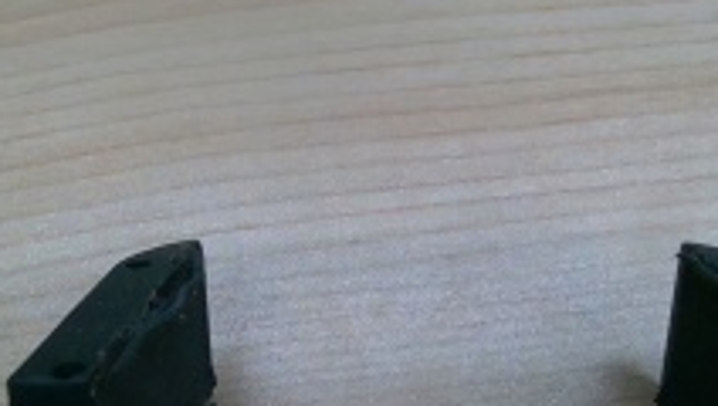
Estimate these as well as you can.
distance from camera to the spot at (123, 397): 7 cm
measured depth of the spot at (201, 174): 13 cm
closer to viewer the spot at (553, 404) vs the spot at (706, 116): the spot at (553, 404)
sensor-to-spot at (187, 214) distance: 12 cm
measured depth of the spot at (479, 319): 11 cm
